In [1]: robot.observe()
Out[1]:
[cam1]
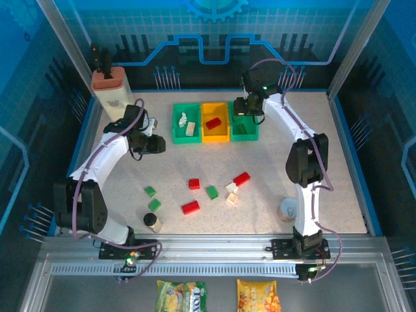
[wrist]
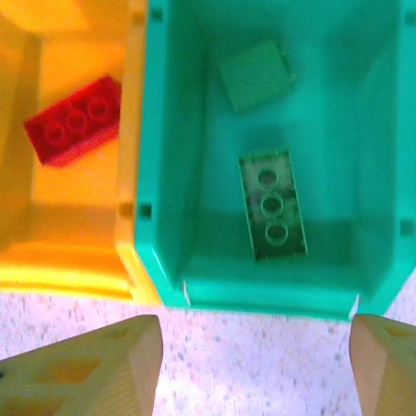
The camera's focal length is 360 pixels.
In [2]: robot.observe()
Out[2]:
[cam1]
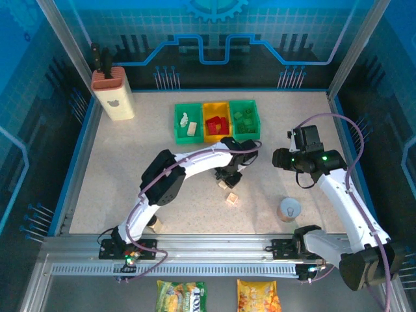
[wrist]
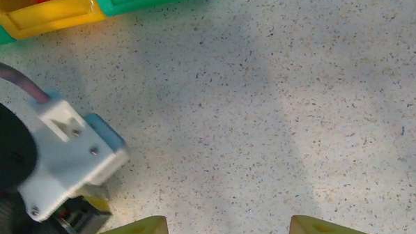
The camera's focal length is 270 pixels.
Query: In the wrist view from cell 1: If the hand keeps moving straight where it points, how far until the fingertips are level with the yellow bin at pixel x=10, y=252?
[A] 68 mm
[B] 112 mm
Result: B
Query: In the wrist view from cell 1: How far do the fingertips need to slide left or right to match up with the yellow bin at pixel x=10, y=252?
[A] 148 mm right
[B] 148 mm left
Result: B
